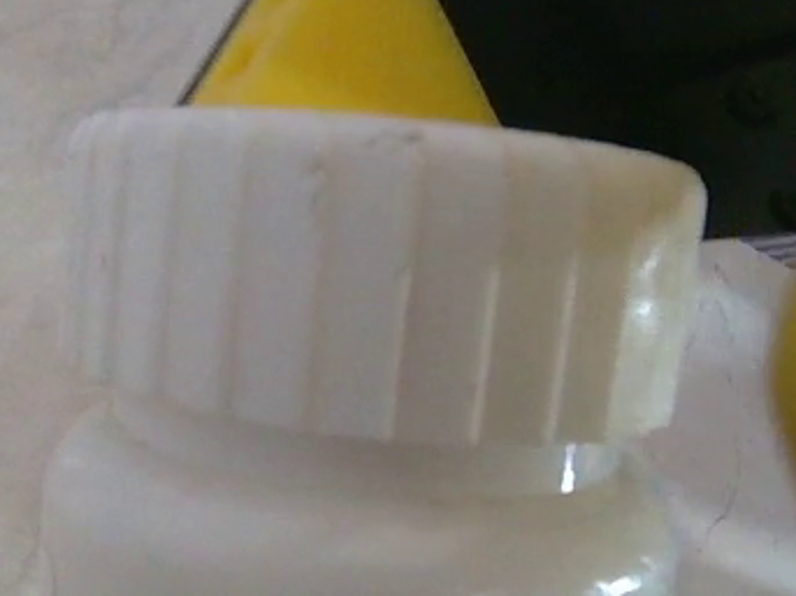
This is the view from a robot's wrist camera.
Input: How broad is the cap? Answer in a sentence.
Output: The physical width of the cap comes out to 1.8 centimetres.
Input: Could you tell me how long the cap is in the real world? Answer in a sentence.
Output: Based on the photo, the length of the cap is estimated at 4.2 centimetres.
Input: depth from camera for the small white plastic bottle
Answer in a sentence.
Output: In this image, the depth of the small white plastic bottle is roughly 5.2 centimetres.
